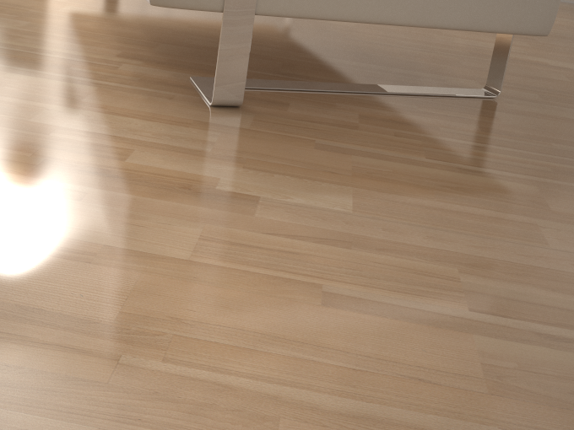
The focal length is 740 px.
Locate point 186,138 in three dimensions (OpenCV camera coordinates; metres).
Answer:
(-0.17, -0.13, 1.23)

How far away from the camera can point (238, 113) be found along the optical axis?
139 centimetres

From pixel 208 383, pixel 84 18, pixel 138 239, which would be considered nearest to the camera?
pixel 208 383

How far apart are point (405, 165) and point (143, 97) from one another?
0.51 m

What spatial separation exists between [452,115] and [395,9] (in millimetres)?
287

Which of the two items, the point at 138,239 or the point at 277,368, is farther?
the point at 138,239

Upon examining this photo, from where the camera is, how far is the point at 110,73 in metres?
1.51

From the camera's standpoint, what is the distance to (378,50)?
2.11 meters

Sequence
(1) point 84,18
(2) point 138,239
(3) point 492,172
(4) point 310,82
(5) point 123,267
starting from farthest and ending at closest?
(1) point 84,18
(4) point 310,82
(3) point 492,172
(2) point 138,239
(5) point 123,267

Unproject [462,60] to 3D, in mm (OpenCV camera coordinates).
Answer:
(521, -452, 2150)

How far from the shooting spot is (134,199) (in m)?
0.99

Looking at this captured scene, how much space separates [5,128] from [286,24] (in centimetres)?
131

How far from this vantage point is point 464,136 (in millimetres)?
1464

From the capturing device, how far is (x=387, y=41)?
225 cm

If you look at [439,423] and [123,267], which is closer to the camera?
[439,423]

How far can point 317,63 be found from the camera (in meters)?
1.85

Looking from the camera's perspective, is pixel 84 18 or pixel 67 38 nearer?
pixel 67 38

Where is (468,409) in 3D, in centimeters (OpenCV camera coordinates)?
(16, 17, 71)

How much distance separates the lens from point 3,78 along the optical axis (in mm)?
1375

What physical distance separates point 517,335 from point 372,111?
30.4 inches

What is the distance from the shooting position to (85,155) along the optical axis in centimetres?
110

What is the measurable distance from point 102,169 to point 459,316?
53cm

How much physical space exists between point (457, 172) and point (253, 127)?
0.36 m
